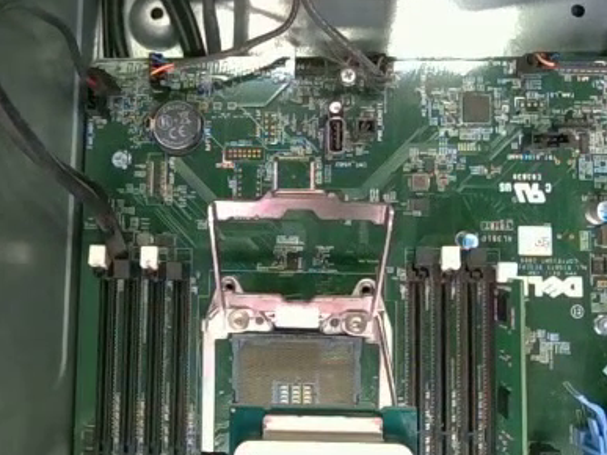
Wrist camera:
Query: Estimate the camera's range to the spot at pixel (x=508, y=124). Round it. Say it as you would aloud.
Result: Ten inches
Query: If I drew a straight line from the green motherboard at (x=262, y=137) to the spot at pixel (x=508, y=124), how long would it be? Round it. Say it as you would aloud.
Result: Four inches
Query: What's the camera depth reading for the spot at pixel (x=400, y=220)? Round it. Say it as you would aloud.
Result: Ten inches
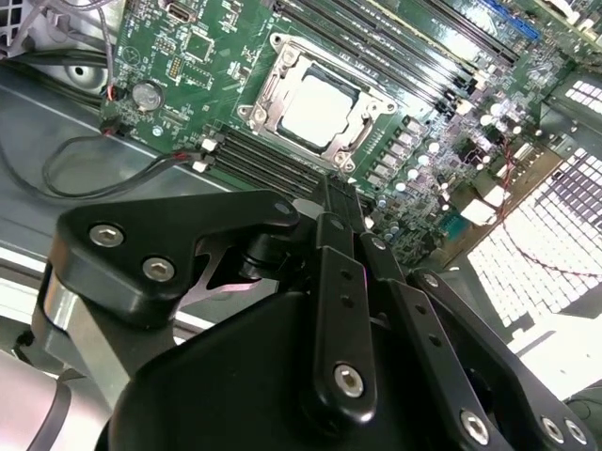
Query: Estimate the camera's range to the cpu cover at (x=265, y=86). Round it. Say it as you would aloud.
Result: Ten inches
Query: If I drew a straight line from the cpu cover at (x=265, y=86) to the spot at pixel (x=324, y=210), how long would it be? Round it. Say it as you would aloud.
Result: Six inches
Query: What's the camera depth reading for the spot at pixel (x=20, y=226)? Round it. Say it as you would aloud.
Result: Seven inches
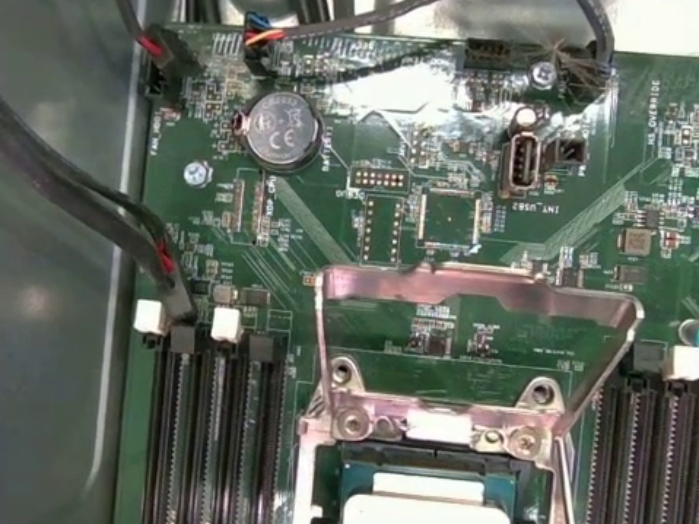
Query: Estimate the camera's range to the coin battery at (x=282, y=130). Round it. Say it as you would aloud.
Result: Six inches
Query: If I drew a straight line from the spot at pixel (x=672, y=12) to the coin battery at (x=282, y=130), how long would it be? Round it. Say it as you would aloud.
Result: Five inches
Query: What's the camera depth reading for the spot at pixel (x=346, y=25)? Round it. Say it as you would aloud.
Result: Six inches
